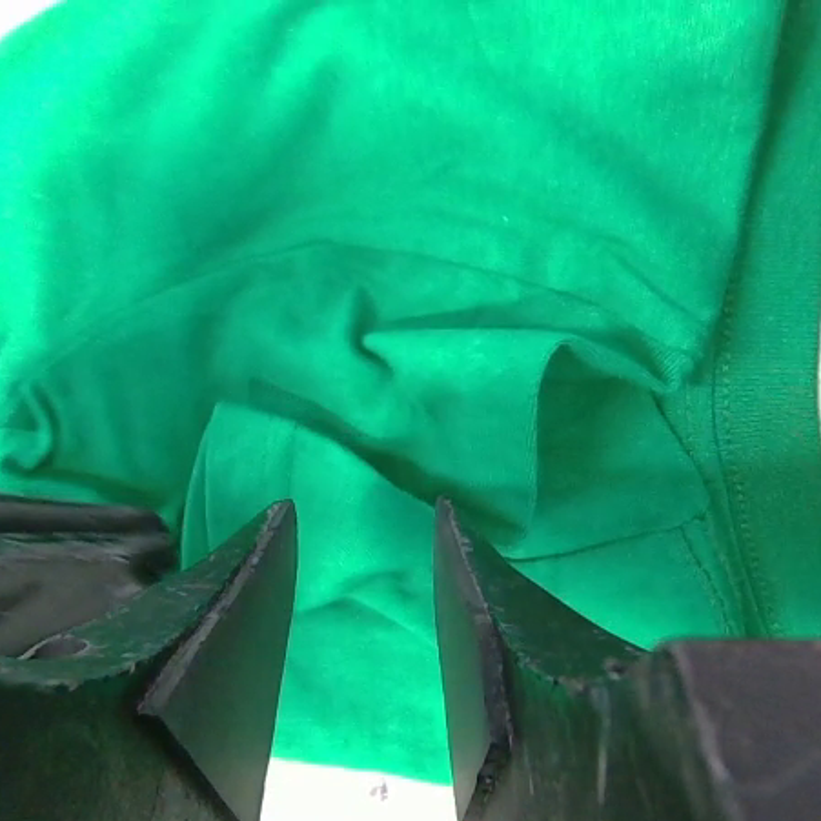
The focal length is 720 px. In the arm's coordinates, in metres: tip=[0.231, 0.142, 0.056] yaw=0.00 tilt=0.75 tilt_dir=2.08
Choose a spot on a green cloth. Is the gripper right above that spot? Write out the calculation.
Green cloth: pixel (363, 259)
Where the gripper would land: (405, 490)
Gap right in the picture ≈ -0.016 m
Gap up in the picture ≈ 0.053 m
Picture right, in the arm's axes = (cos(yaw), sin(yaw)) = (cos(0.00), sin(0.00)) = (1.000, 0.000)
Picture up, in the arm's axes = (-sin(yaw), cos(yaw)) = (0.000, 1.000)
Move = gap right × picture right + gap up × picture up = -0.016 × (1.000, 0.000) + 0.053 × (0.000, 1.000) = (-0.016, 0.053) m
New position = tip + move = (0.231, 0.142) + (-0.016, 0.053) = (0.215, 0.195) m
Distance to move = √((-0.016)² + 0.053²) = 0.055 m
Lined up (within 0.02 m)? 0.055 ≥ 0.02, so no
